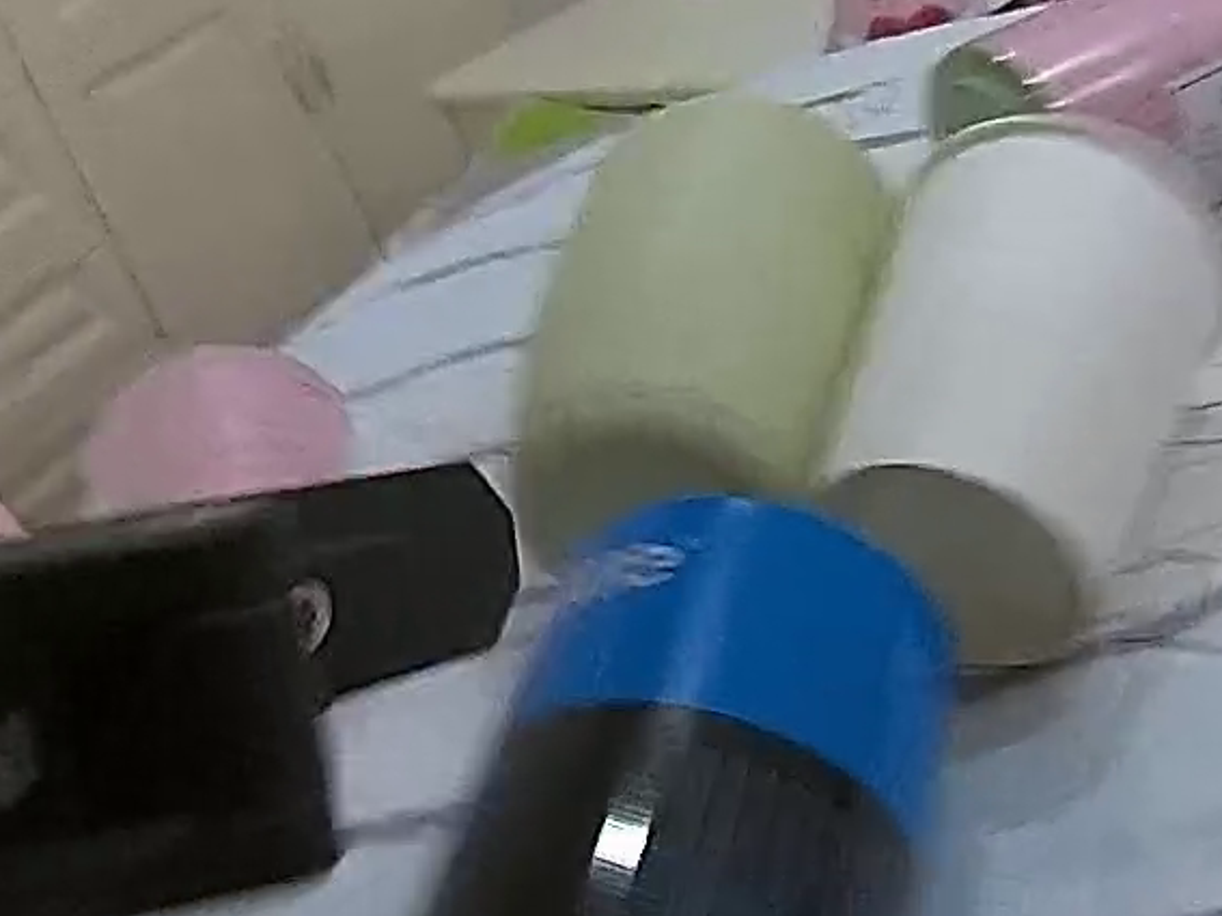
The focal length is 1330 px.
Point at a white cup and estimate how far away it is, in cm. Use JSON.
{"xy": [1050, 296], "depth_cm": 22.1}
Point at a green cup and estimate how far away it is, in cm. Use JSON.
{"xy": [714, 276], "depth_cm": 25.2}
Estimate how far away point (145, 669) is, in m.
0.060
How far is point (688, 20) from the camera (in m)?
1.531
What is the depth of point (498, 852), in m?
0.148
